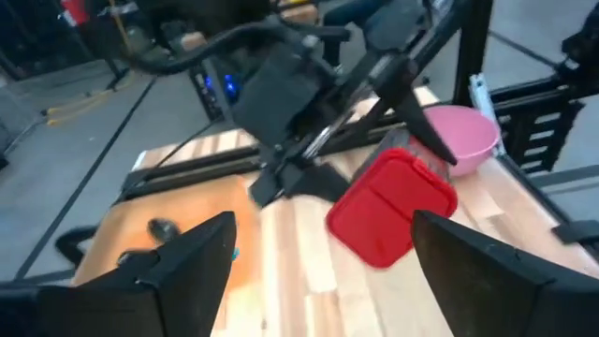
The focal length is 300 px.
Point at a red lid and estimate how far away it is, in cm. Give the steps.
Position in the image: (393, 206)
Endpoints: (352, 251), (430, 169)
Size in the image = sqrt((430 - 352)**2 + (251 - 169)**2) = 113 px
Real size ~ 6.5 cm
Depth = focal length * real size / size in the image = 300 * 6.5 / 113 = 17.3 cm
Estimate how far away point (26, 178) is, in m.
2.705
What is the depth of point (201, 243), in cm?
7.7
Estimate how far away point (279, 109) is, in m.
0.177
